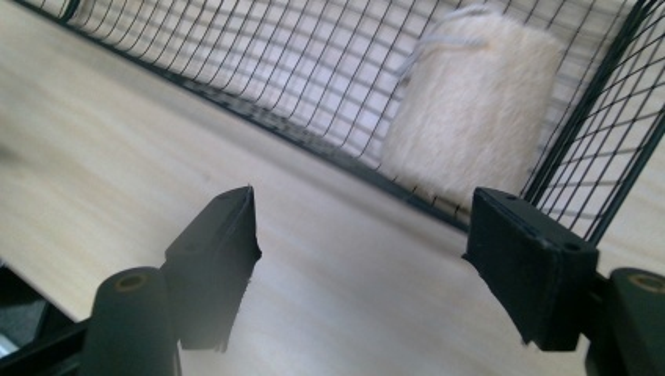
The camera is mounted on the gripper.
Tell me how far into the scene the roll seen at (471, 110) sits, measured from the camera. Report lengths in centimeters.
13.5cm.

Give the depth of the point at (327, 263) relative to the camera. Report lengths in centimeters.
The point at (327, 263) sits about 21.3cm away.

How far does the point at (36, 171) lie from the point of view of this shot in centimeters?
Depth: 28.2cm.

Checking: how far is the point at (513, 206) from my camera right now in centimeters?
The point at (513, 206) sits about 8.5cm away.

Estimate depth: the point at (427, 86). Report lengths in centimeters.
About 14.3cm.

20cm — is the point at (98, 176) closer than that to the camera?
nope

the depth at the point at (179, 284) in centimeters?
Maybe 6.8cm.

distance the roll seen at (471, 110) and the point at (50, 176)
Report lengths in centimeters.
They're about 32.0cm apart.

